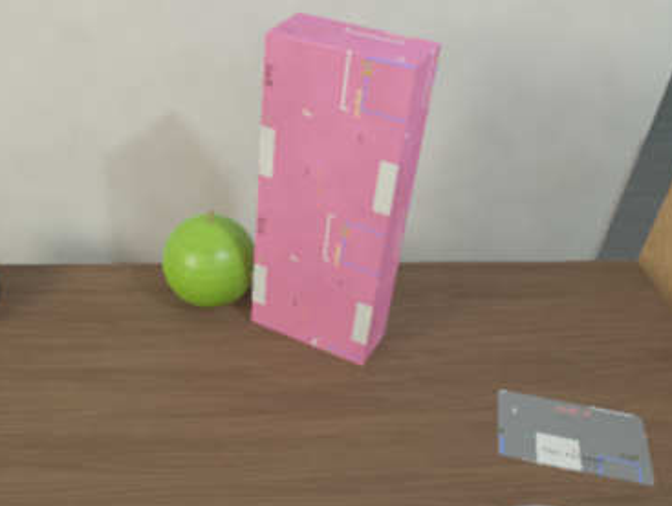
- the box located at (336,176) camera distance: 43.7 centimetres
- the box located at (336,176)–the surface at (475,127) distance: 22.2 centimetres
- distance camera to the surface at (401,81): 39.3 centimetres
